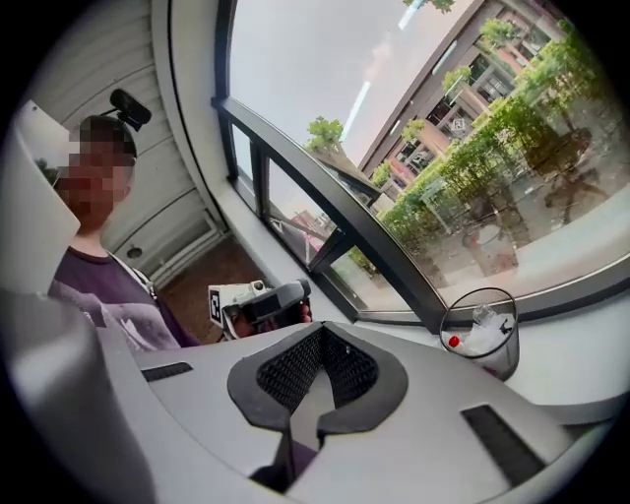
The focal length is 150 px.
Is the gap between the camera and the spot at 220,164 smaller than 0.75 meters?

No

How far into the scene is the spot at 209,280, counting from the camera? Answer in m. Just the number.

1.83

what is distance between the spot at 241,222 and the spot at 215,337
Answer in m. Just the number.

1.60

I need to know: is the spot at 222,134 nearer the camera than the spot at 215,337 is?

Yes

How far away from the viewer does the spot at 241,222 sit? Answer in m. Just the number.

1.32

Determine whether the spot at 441,293 is positioned at a distance of less than 0.3 meters from the camera.

No

